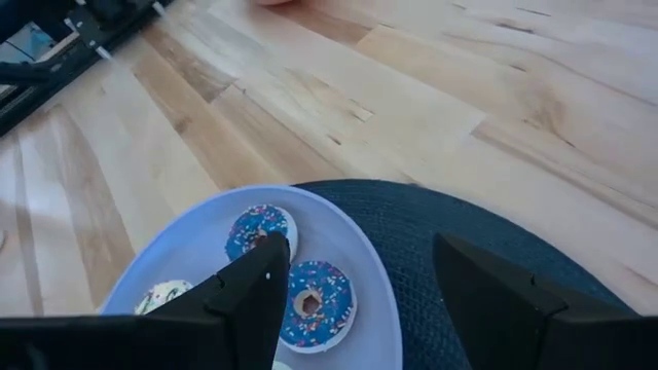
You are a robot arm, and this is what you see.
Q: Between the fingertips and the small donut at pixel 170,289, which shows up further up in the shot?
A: the fingertips
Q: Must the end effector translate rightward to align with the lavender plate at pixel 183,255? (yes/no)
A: no
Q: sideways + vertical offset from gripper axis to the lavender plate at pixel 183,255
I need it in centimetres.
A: left by 11.4 and down by 7.3
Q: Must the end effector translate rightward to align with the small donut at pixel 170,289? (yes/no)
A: no
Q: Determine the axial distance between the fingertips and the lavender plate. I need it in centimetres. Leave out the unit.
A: 10.8
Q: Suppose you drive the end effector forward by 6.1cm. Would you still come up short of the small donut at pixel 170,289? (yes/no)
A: yes
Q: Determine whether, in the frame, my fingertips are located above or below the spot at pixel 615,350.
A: above
